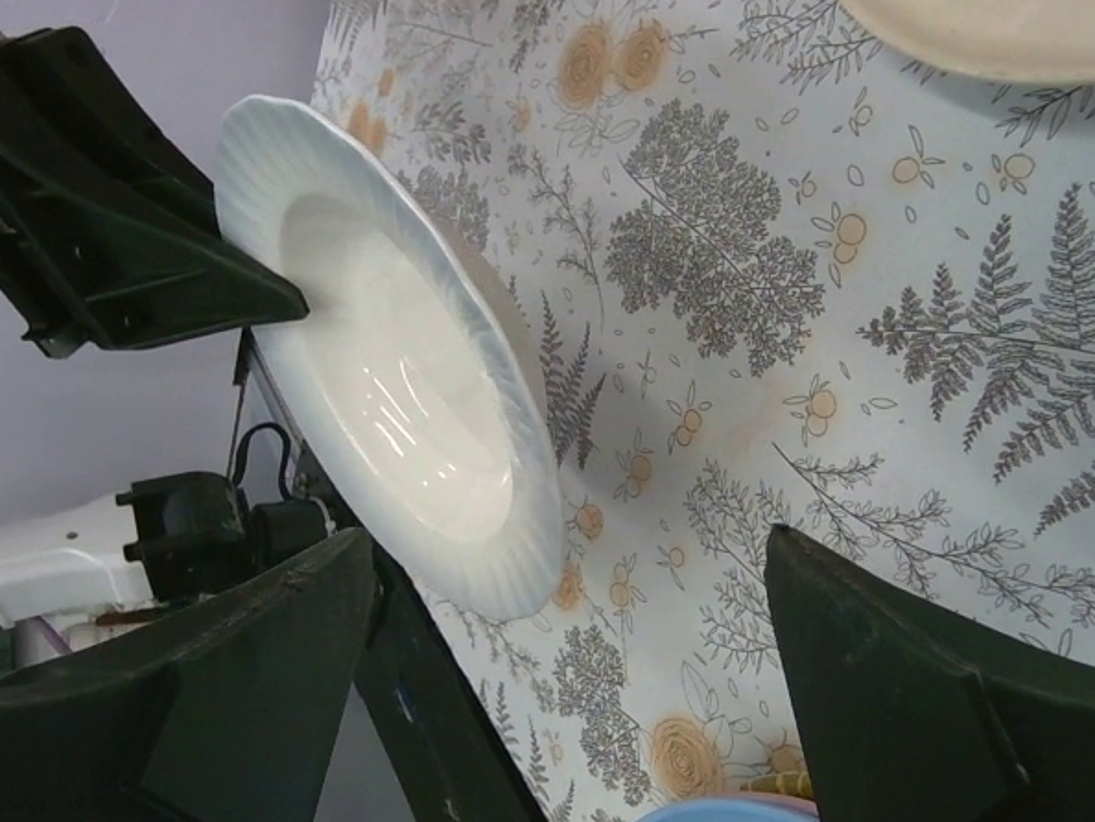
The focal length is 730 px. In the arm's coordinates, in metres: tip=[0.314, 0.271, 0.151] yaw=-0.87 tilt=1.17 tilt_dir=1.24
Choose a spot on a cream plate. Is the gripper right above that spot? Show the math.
Cream plate: pixel (400, 378)
Spot straight below the gripper: (893, 518)
Gap right in the picture ≈ -0.140 m
Gap up in the picture ≈ 0.051 m
Picture right, in the arm's axes = (cos(yaw), sin(yaw)) = (cos(-0.87), sin(-0.87)) = (0.645, -0.764)
Picture up, in the arm's axes = (-sin(yaw), cos(yaw)) = (0.764, 0.645)
Move = gap right × picture right + gap up × picture up = -0.140 × (0.645, -0.764) + 0.051 × (0.764, 0.645) = (-0.051, 0.140) m
Target = tip + move = (0.314, 0.271) + (-0.051, 0.140) = (0.263, 0.411) m
Distance to move = √((-0.051)² + 0.140²) = 0.149 m
Lined up (within 0.02 m)? 0.149 ≥ 0.02, so no
